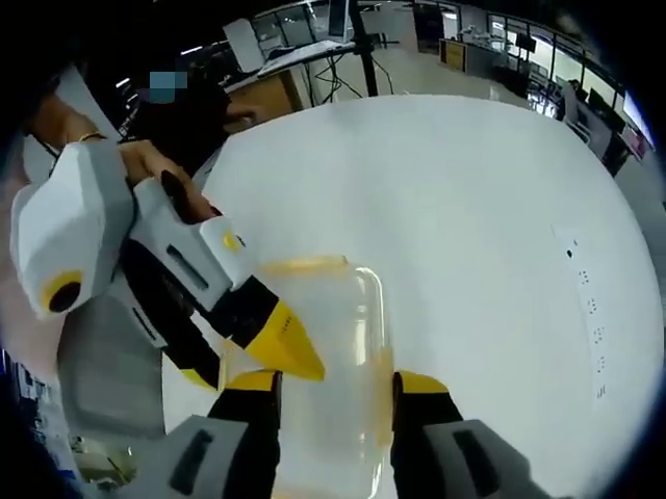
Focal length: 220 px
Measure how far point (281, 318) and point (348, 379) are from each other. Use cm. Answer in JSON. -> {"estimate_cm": 12}
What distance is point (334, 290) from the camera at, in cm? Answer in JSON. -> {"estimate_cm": 22}
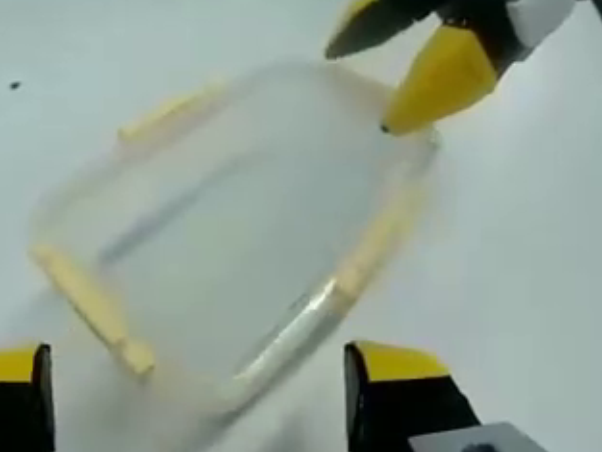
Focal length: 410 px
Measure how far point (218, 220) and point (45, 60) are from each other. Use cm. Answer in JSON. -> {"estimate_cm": 25}
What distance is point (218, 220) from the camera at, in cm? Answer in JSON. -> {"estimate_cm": 23}
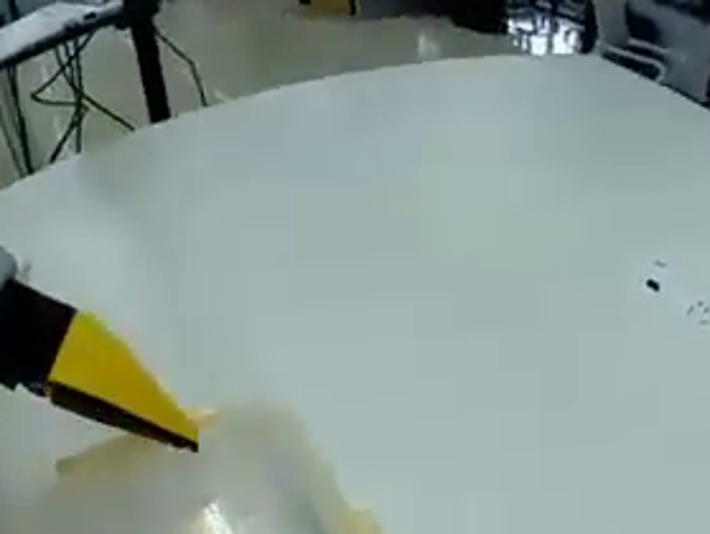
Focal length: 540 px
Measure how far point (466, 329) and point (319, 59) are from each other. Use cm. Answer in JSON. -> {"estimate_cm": 333}
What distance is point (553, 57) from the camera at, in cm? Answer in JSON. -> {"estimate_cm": 88}
